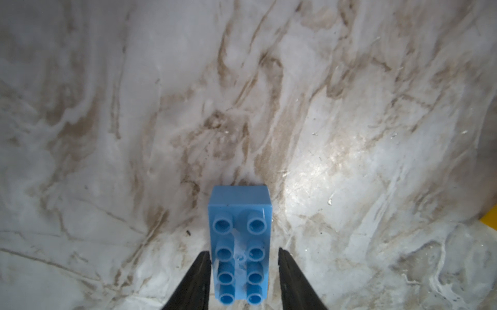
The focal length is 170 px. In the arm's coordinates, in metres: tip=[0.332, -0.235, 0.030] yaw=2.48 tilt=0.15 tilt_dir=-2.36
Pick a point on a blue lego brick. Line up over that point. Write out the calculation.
Blue lego brick: at (240, 207)
Spot straight below the gripper: (245, 259)
Error right in the picture ≈ -0.002 m
Error up in the picture ≈ 0.032 m
Picture right, in the arm's axes = (cos(yaw), sin(yaw)) = (cos(2.48), sin(2.48)) = (-0.789, 0.614)
Picture up, in the arm's axes = (-sin(yaw), cos(yaw)) = (-0.614, -0.789)
Move = error right × picture right + error up × picture up = -0.002 × (-0.789, 0.614) + 0.032 × (-0.614, -0.789) = (-0.018, -0.026) m
Target = tip + move = (0.332, -0.235) + (-0.018, -0.026) = (0.314, -0.261) m
Distance to move = √((-0.018)² + (-0.026)²) = 0.032 m
Lined up already (within 0.02 m)? 0.032 ≥ 0.02, so no
